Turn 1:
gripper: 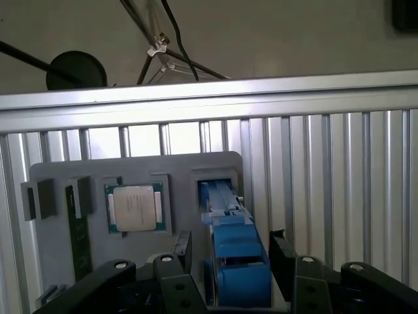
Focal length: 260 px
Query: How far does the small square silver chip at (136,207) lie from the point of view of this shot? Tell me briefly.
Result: I'd say 23.7 cm.
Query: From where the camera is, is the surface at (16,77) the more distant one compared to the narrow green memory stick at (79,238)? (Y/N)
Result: Y.
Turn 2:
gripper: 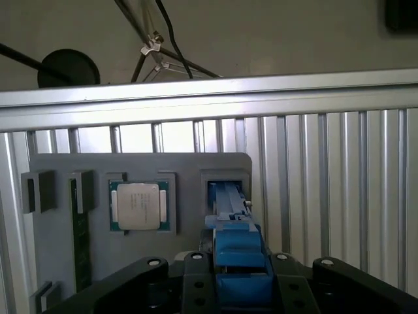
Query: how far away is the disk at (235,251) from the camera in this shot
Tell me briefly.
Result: The disk at (235,251) sits about 10.3 cm away.
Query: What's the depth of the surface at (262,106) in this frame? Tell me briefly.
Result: About 24.8 cm from the camera.
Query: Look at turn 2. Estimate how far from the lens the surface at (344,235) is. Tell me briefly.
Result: I'd estimate 25.7 cm.
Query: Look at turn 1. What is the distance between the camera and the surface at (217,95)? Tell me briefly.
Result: About 25.2 cm from the camera.
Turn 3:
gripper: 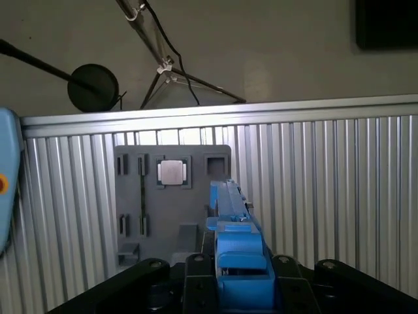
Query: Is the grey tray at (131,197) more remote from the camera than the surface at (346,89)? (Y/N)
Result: N.
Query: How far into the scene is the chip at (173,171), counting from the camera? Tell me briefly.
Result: The camera is 44.7 cm from the chip at (173,171).
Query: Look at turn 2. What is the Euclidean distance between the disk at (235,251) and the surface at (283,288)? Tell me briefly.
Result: 2.5 cm
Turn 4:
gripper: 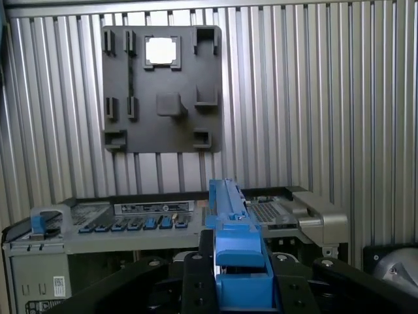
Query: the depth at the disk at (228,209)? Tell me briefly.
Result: 15.3 cm from the camera.
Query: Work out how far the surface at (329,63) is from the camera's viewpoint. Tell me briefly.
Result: Approximately 46.3 cm.
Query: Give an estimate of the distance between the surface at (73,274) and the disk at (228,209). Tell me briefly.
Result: approx 27.2 cm
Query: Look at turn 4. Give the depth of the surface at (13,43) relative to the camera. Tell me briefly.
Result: Close to 44.5 cm.
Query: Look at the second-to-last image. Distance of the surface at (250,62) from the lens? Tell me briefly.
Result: The camera is 126.1 cm from the surface at (250,62).
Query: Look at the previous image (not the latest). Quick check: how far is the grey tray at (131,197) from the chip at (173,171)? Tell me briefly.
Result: About 8.8 cm.
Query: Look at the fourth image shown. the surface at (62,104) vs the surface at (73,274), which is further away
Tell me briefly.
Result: The surface at (62,104).
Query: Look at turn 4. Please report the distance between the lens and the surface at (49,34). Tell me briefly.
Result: 44.5 cm from the camera.
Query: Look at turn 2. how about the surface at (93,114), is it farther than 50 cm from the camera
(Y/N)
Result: N.
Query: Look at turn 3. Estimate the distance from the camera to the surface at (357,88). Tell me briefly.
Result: The camera is 128.0 cm from the surface at (357,88).
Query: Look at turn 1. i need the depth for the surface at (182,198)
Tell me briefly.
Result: The camera is 24.7 cm from the surface at (182,198).
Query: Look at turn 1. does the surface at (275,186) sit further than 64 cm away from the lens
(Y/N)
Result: N.
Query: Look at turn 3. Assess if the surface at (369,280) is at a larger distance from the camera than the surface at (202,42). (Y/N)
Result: N.
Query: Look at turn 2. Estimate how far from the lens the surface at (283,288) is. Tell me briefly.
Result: It's about 8.2 cm away.
